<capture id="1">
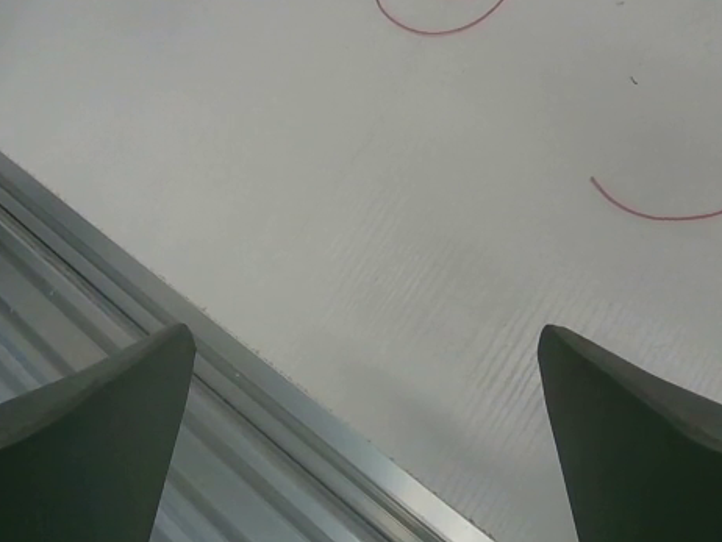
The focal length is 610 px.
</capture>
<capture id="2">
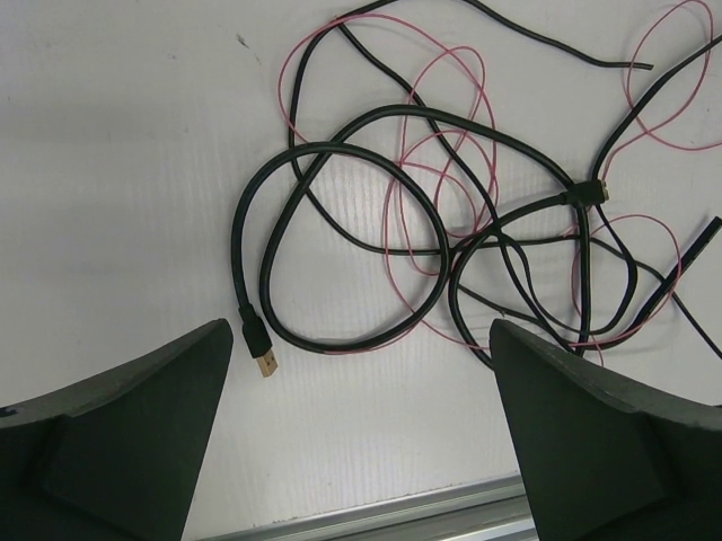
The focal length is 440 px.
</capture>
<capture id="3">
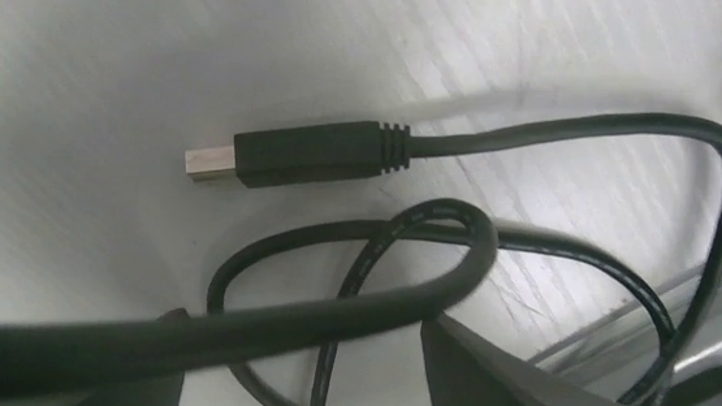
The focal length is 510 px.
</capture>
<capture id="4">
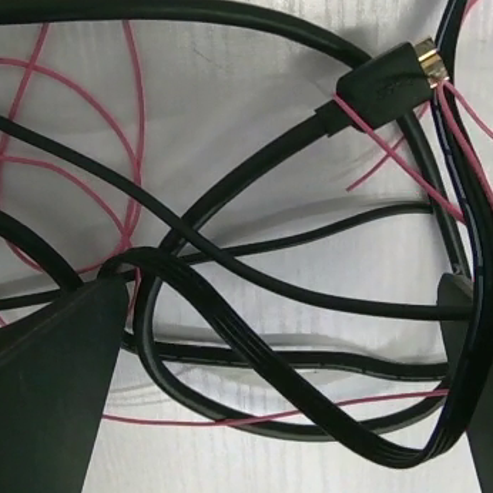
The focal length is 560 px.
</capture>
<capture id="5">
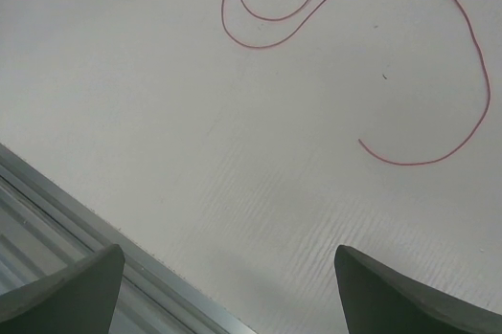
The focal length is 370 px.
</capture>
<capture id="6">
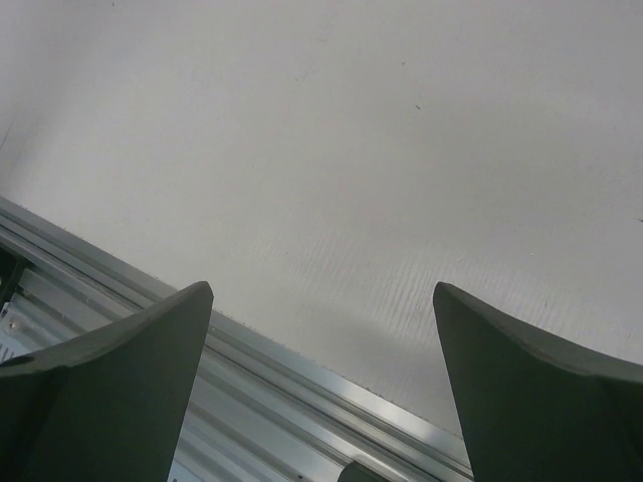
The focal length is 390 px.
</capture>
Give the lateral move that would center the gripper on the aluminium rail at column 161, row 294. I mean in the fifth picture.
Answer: Estimate: 0.06 meters left.
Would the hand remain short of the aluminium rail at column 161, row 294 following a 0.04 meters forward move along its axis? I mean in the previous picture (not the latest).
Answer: Yes
